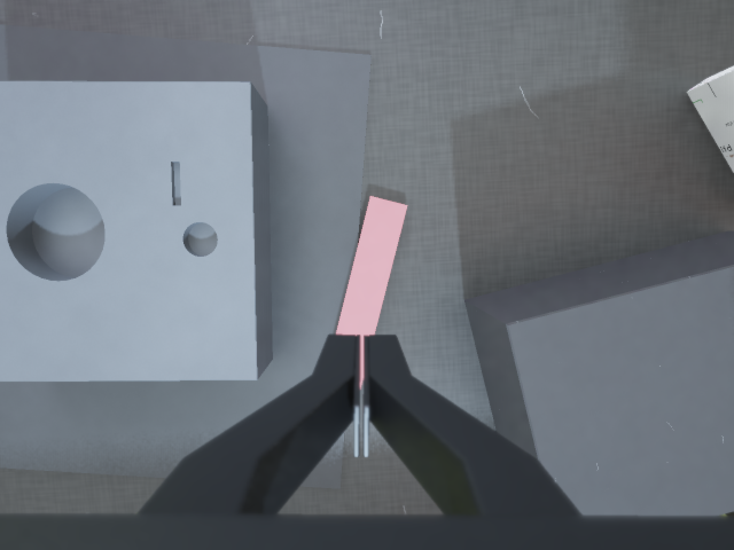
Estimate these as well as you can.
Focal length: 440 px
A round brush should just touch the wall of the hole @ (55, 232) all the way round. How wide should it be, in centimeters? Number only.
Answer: 5.3
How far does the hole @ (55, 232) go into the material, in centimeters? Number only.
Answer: 1.9
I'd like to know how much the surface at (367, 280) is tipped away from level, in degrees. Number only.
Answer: 0
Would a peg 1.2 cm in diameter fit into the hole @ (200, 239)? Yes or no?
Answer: yes
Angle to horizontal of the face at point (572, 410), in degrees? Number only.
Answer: 0
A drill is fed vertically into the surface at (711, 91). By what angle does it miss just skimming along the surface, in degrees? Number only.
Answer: 0
